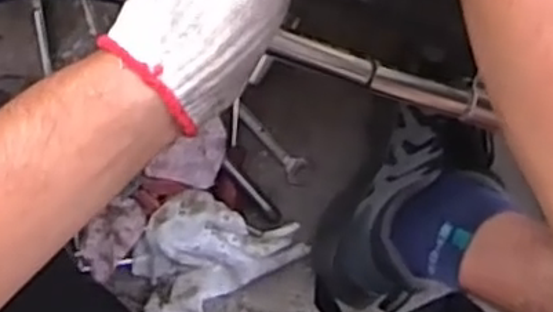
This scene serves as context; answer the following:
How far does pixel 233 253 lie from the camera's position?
2.525 ft

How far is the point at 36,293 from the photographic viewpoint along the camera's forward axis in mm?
427

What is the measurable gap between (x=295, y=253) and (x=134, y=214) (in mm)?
164

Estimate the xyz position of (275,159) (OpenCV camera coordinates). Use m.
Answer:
(-0.002, 0.003, 0.832)

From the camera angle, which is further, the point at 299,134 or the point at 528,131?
the point at 299,134

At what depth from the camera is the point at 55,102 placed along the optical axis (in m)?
0.304

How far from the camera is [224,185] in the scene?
2.593 ft

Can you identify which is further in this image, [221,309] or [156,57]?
[221,309]

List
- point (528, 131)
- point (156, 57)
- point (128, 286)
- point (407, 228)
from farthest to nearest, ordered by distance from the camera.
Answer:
point (128, 286)
point (407, 228)
point (528, 131)
point (156, 57)

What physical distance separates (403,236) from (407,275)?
0.108ft

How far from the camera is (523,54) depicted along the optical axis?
0.372 meters

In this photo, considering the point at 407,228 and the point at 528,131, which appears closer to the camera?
the point at 528,131

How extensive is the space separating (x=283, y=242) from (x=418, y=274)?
0.136 m

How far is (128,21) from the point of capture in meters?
0.313

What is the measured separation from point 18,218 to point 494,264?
1.451ft

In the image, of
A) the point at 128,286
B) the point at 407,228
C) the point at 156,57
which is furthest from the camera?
the point at 128,286

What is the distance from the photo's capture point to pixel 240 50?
1.012ft

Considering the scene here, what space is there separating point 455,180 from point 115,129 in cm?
45.7

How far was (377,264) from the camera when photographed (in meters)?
0.741

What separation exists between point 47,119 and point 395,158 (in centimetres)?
51.2

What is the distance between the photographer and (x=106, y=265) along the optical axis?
79.4 centimetres

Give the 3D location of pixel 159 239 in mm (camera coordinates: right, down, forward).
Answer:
(-110, 77, 768)

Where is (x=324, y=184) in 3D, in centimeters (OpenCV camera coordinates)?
(4.8, 2.8, 84.8)
